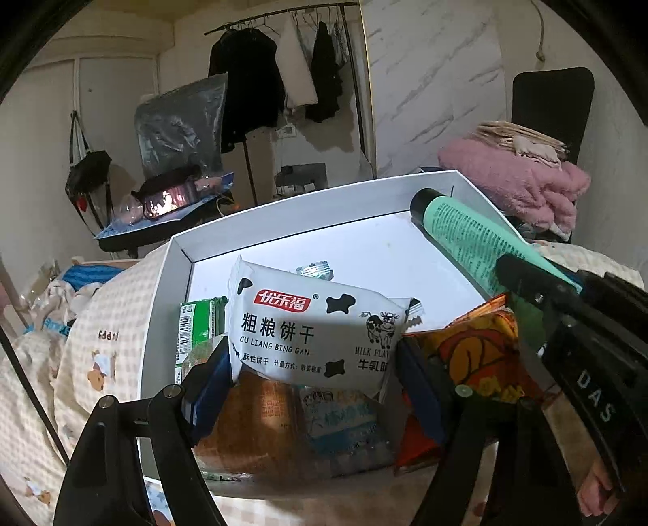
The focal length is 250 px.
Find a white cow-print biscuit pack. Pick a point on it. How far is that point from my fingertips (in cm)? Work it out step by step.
Where the fingertips would meet: at (317, 340), depth ≈ 13.1 cm
White cow-print biscuit pack: at (293, 327), depth ≈ 9.3 cm
Ahead = object depth - fingertip depth = 9.3 - 13.1 = -3.8 cm
Right of the fingertips ≈ -0.9 cm
Down from the fingertips ≈ -1.5 cm
Straight-line distance = √(ahead² + right² + down²) = √((-3.8)² + (-0.9)² + (-1.5)²) = 4.2 cm
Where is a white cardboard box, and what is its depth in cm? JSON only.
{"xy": [359, 227], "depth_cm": 20.4}
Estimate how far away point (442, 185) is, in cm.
19.4
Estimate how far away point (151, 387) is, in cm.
11.7
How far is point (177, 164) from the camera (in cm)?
83.6
